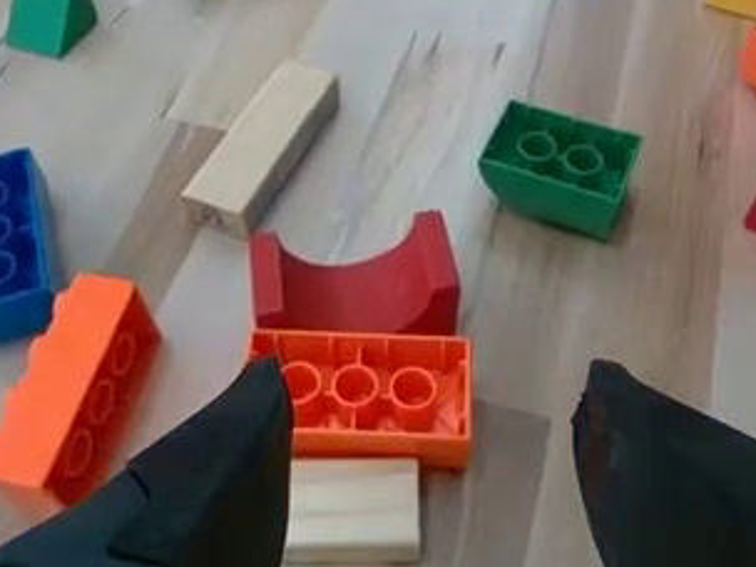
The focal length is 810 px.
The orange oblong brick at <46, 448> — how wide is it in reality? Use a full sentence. From the image, the width of the orange oblong brick at <46, 448> is estimated at 32mm.
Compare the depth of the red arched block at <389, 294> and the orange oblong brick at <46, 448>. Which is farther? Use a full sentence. From the camera's viewpoint, the farther of the red arched block at <389, 294> and the orange oblong brick at <46, 448> is the red arched block.
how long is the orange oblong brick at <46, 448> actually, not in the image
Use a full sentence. Judging from the image, the orange oblong brick at <46, 448> is about 66mm long.
